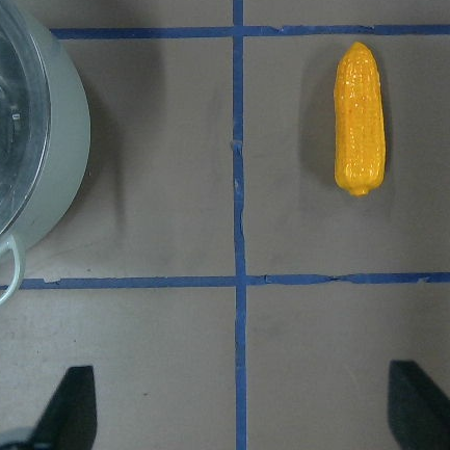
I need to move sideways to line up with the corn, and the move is 12.6 centimeters right.
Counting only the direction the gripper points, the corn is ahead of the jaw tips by 27.8 centimeters.
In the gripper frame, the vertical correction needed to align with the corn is 11.6 centimeters up.
